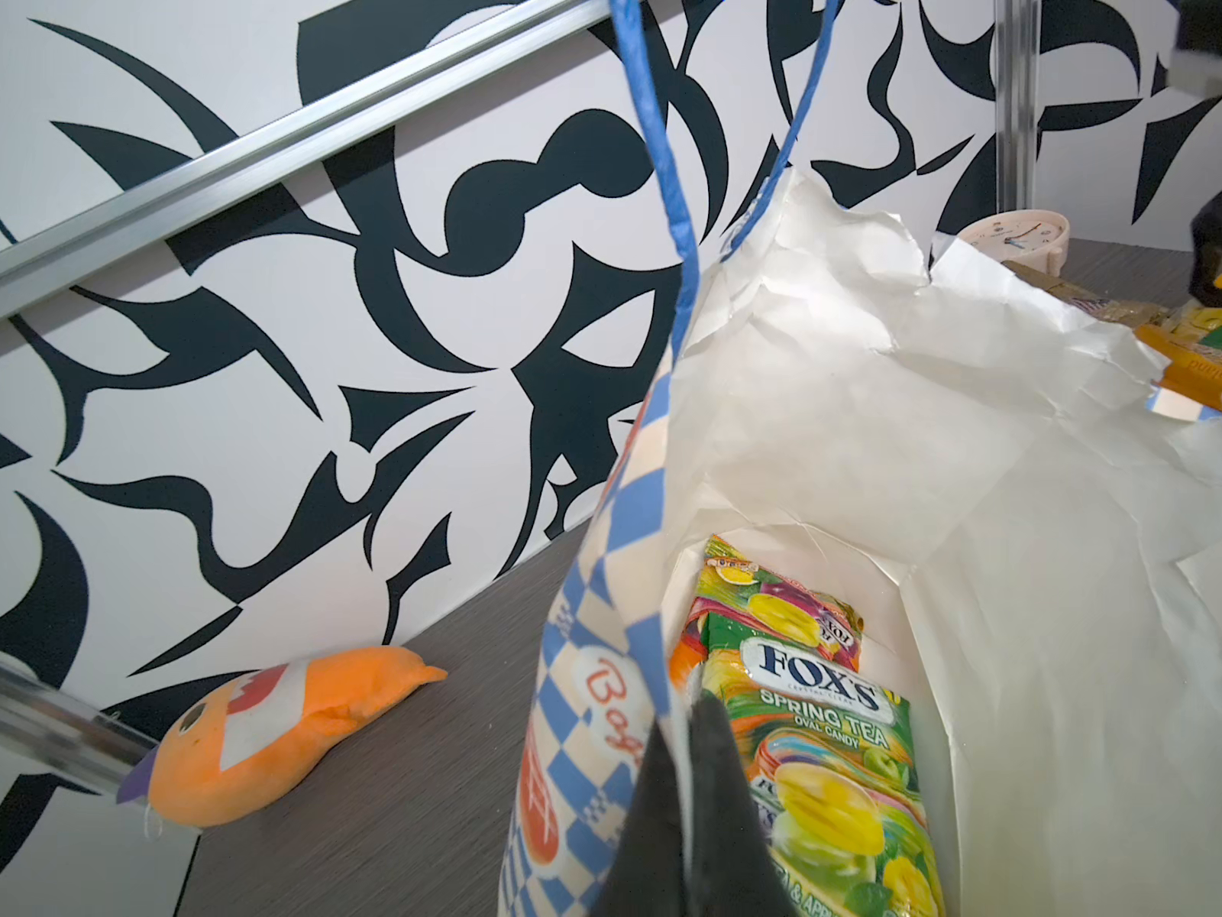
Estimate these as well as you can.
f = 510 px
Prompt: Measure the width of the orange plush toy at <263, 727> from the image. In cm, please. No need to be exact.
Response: 10 cm or so.

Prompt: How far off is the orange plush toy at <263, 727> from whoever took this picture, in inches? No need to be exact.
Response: It's 16 in away.

